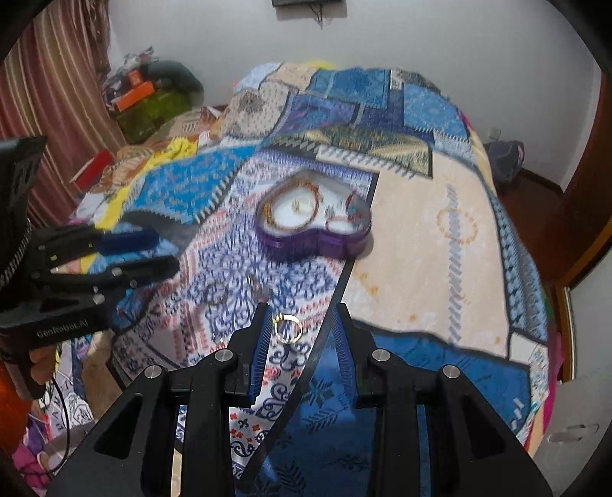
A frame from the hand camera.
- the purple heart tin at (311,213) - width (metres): 0.099
